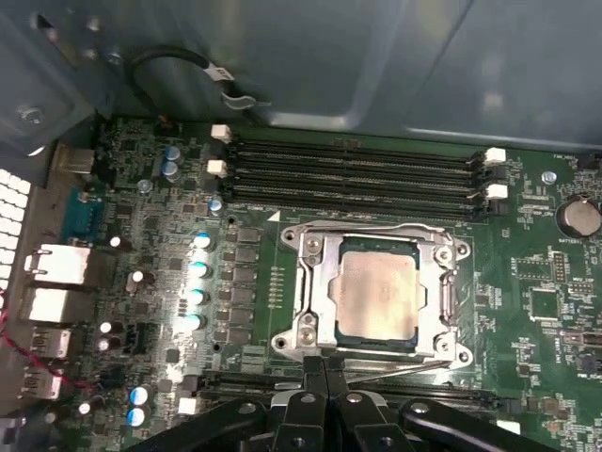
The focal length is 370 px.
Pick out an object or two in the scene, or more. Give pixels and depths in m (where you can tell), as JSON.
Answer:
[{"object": "black cable", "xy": [175, 52]}, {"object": "case wall", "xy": [376, 66], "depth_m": 0.162}, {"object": "thin metal locking lever", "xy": [404, 368], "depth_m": 0.187}, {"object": "silvery cpu cover", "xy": [315, 283], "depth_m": 0.191}]

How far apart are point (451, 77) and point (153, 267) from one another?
171 mm

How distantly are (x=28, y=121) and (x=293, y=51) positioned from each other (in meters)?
0.107

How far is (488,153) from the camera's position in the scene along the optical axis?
0.652 ft

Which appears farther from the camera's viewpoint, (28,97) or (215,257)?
(215,257)

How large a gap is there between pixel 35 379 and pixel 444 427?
6.84 inches

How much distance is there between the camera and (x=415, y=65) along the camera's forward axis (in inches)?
6.20

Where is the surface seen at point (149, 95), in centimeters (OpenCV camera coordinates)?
(-7.5, -6.7, 18.6)

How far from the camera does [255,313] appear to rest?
0.192 metres

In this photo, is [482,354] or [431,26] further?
[482,354]

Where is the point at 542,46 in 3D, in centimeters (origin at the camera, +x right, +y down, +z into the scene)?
(9.3, -7.0, 14.2)

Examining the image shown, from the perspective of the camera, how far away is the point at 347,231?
20.0 cm

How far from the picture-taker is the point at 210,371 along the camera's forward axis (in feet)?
0.602

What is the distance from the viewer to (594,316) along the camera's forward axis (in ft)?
0.649

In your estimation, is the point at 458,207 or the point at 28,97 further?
the point at 458,207

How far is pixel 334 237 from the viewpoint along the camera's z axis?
19.6cm

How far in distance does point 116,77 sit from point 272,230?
10.5 cm

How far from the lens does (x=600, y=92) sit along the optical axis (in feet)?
0.546
